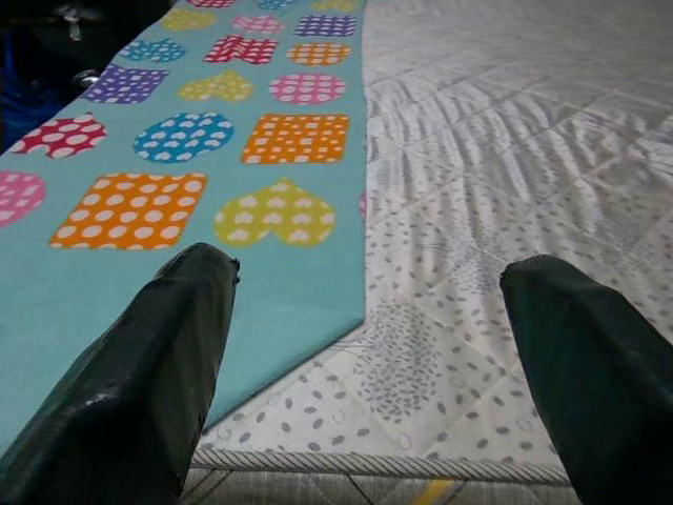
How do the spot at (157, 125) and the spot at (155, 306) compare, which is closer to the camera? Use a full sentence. From the camera's viewpoint, the closer of the spot at (157, 125) and the spot at (155, 306) is the spot at (155, 306).
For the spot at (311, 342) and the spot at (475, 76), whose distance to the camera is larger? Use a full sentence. Given the spot at (311, 342) and the spot at (475, 76), the farther one from the lens is the spot at (475, 76).
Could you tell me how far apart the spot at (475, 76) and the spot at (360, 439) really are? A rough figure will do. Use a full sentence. Between the spot at (475, 76) and the spot at (360, 439), the distance is 69 cm.
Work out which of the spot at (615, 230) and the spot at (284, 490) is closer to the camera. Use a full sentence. Of the spot at (284, 490) and the spot at (615, 230), the one nearer the lens is the spot at (284, 490).
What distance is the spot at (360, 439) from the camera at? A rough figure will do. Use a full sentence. The spot at (360, 439) appears at a camera distance of 29 cm.
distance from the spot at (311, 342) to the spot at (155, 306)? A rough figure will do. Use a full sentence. In the real scene, the spot at (311, 342) and the spot at (155, 306) are separated by 28 cm, point to point.
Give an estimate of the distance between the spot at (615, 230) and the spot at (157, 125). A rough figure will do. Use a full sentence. The vector from the spot at (615, 230) to the spot at (157, 125) has a length of 61 cm.
